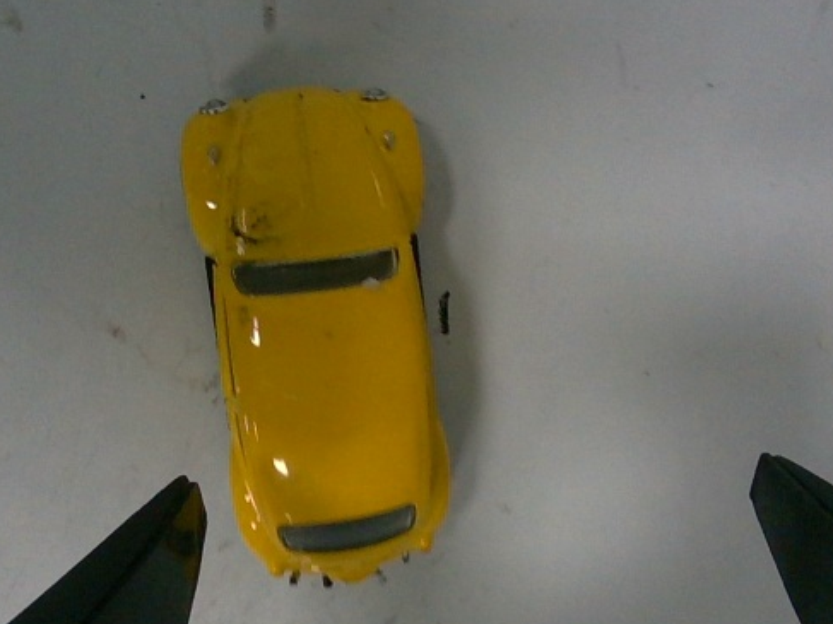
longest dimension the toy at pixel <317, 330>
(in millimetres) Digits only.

95

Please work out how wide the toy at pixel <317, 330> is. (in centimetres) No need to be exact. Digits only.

4

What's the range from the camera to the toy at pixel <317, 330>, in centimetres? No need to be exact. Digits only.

12

